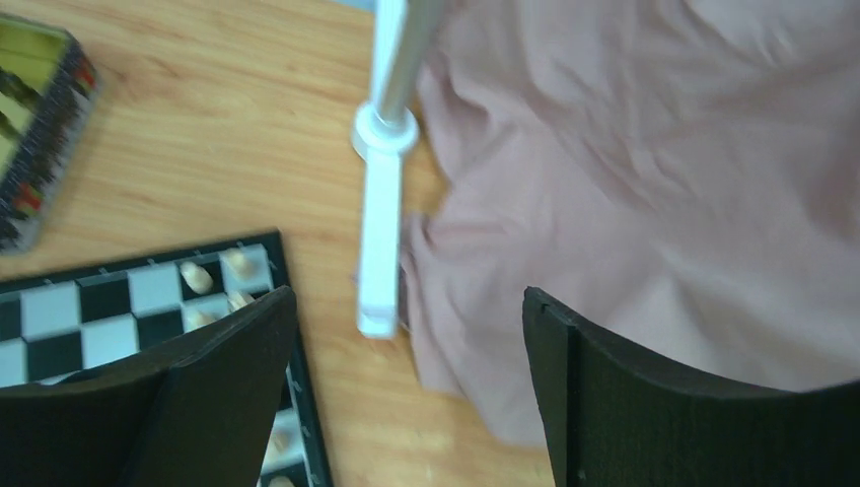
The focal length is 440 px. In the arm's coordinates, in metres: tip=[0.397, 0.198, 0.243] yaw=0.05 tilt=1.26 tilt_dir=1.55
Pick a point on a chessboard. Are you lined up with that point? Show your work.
Chessboard: at (84, 315)
Going straight down, the gripper lands at: (360, 366)
Offset right in the image ~ -0.195 m
Offset up in the image ~ 0.027 m
Image right, in the arm's axes = (cos(yaw), sin(yaw)) = (cos(0.05), sin(0.05)) = (0.999, 0.050)
Image up, in the arm's axes = (-sin(yaw), cos(yaw)) = (-0.050, 0.999)
Move = offset right * image right + offset up * image up = -0.195 * (0.999, 0.050) + 0.027 * (-0.050, 0.999) = (-0.196, 0.017) m
Target = tip + move = (0.397, 0.198) + (-0.196, 0.017) = (0.201, 0.215) m
Length of the move = sqrt((-0.196)**2 + 0.017**2) = 0.197 m
Lined up (within 0.02 m)? 0.197 >= 0.02, so no
